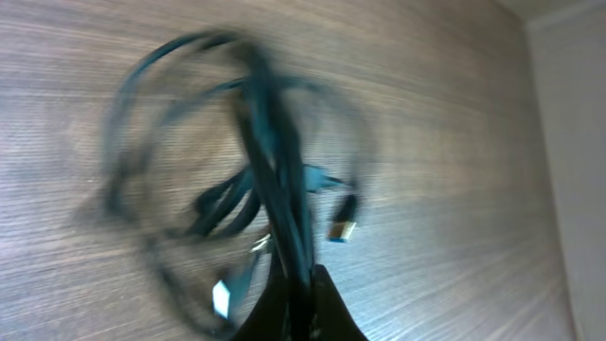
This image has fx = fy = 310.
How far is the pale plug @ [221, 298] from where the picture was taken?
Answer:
238 mm
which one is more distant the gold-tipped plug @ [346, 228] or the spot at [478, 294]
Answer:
the spot at [478, 294]
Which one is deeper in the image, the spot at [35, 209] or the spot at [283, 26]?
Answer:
the spot at [283, 26]
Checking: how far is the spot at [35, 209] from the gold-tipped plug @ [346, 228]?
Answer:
252 mm
